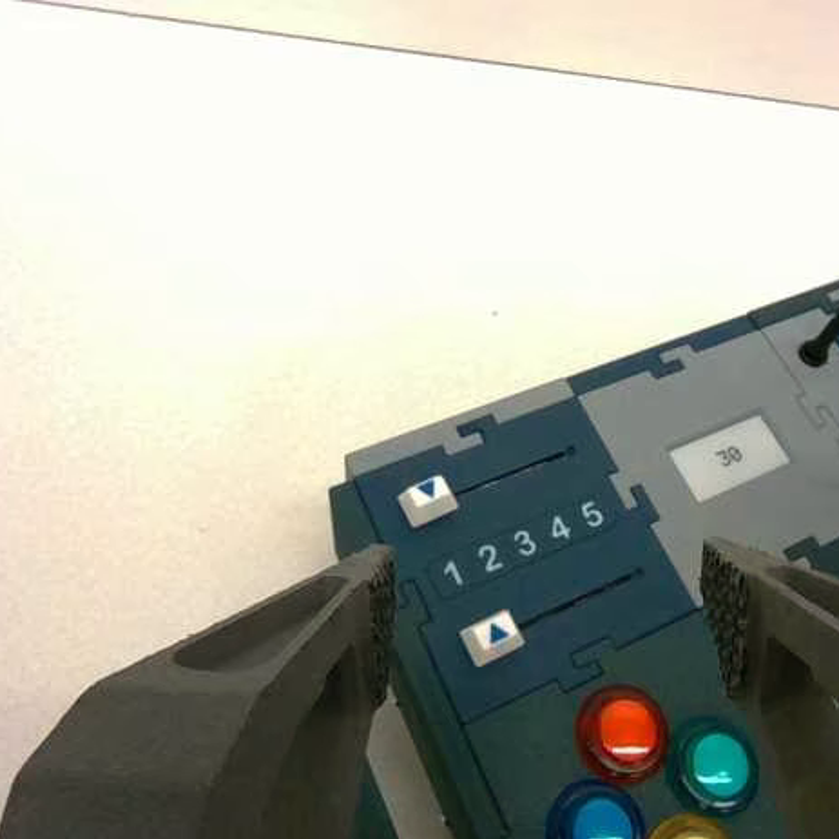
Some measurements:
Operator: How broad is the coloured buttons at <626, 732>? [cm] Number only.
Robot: 3.1
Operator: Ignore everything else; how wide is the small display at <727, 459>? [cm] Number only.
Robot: 2.5
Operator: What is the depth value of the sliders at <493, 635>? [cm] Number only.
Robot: 26.6
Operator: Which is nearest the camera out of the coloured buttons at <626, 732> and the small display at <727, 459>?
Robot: coloured buttons
